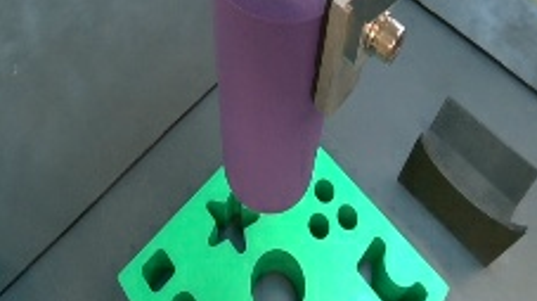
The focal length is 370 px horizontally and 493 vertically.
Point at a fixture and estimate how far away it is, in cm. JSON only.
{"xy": [469, 178], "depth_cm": 45.9}
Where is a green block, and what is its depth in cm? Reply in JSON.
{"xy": [292, 299], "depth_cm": 38.8}
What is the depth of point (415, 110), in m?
0.51
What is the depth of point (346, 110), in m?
0.51
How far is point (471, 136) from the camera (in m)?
0.46
